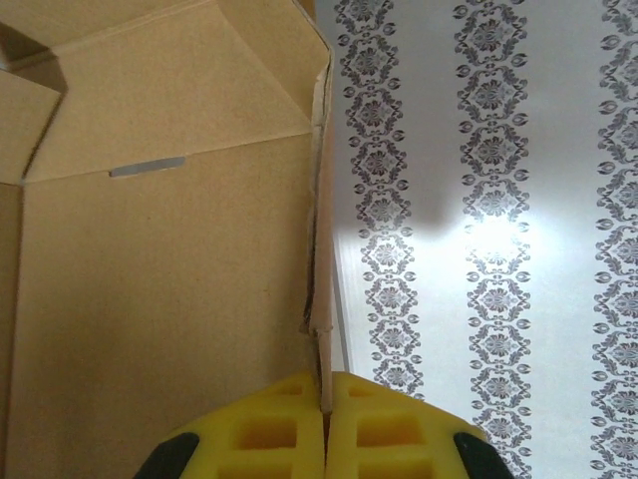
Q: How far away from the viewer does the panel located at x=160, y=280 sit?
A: about 14.9 cm
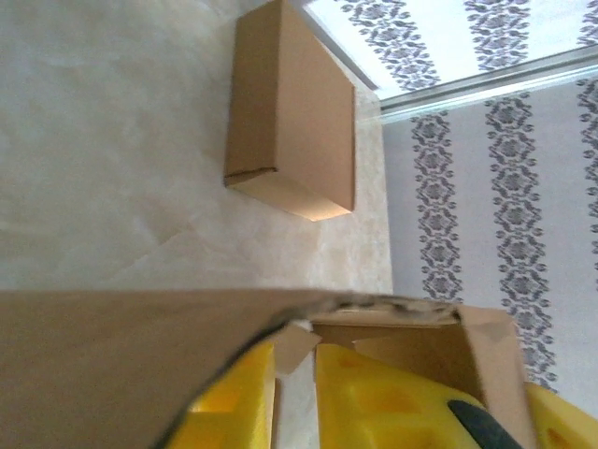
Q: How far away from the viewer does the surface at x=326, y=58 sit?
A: about 36.6 cm
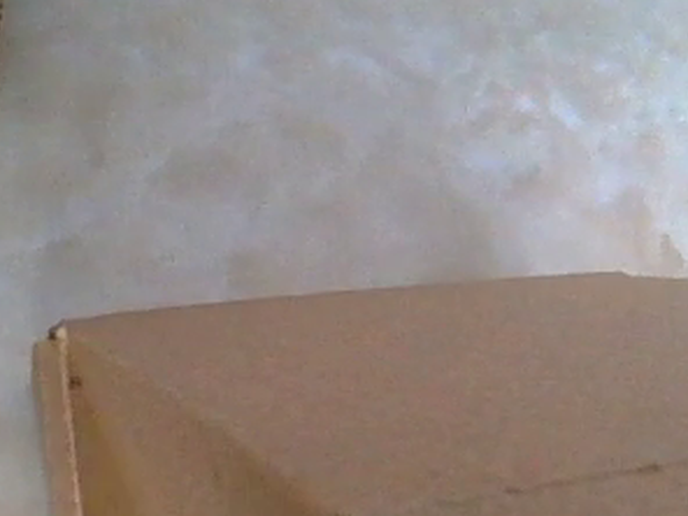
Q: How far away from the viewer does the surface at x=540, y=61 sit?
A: about 30.9 cm
